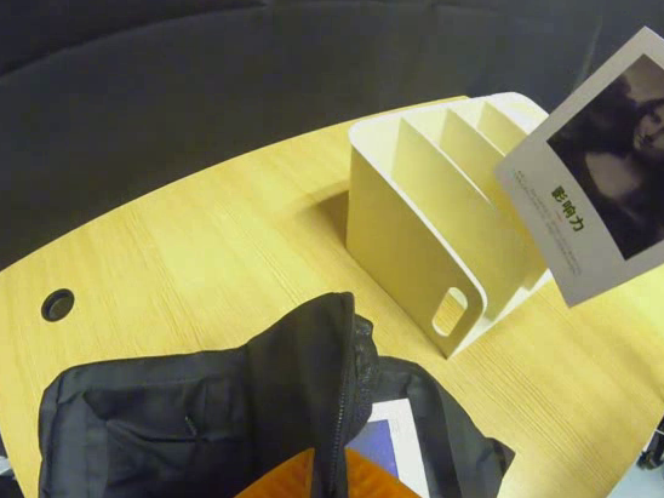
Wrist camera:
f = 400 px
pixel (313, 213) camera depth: 58.3 centimetres
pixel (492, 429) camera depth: 37.3 centimetres
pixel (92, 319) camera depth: 43.5 centimetres
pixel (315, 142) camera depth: 70.7 centimetres
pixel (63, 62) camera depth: 32.2 centimetres
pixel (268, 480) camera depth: 10.3 centimetres
